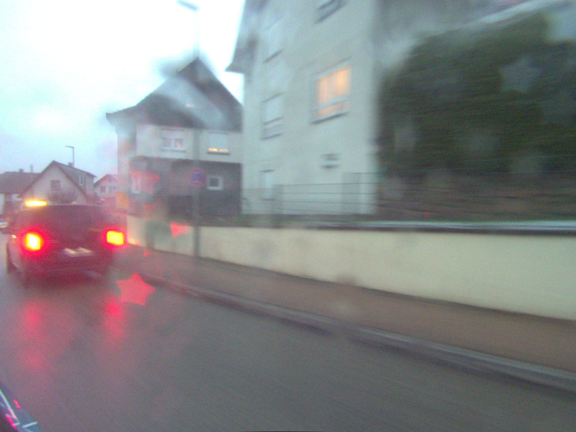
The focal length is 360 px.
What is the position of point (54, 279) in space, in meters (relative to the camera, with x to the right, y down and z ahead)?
(-4.67, 1.24, 7.15)

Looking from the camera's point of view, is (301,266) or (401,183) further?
(401,183)

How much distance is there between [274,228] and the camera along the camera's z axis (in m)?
9.32

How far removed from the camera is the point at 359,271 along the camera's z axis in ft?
22.7

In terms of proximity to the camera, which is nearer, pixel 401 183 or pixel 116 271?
pixel 116 271

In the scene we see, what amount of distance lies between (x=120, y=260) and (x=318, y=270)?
4302mm

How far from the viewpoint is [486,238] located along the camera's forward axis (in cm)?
532

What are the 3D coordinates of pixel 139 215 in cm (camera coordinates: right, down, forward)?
(-675, -5, 1630)

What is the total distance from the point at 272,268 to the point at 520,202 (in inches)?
215

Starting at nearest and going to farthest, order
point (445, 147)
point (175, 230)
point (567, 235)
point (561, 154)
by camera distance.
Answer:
1. point (567, 235)
2. point (561, 154)
3. point (445, 147)
4. point (175, 230)

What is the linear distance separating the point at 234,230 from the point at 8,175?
79.9 meters

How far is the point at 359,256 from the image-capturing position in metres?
6.92

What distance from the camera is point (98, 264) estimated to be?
7.63 meters

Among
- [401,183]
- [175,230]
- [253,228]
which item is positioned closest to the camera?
[401,183]

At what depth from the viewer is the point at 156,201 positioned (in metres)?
16.4

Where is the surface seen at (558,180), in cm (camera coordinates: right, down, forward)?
(480, -61, 641)

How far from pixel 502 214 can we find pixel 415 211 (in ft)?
5.67

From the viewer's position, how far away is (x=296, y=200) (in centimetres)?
1235

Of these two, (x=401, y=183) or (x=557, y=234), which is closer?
(x=557, y=234)

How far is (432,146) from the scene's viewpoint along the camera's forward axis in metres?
7.77

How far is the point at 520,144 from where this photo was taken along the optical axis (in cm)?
654

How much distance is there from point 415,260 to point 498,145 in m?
2.81

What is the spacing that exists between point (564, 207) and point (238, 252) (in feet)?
24.5
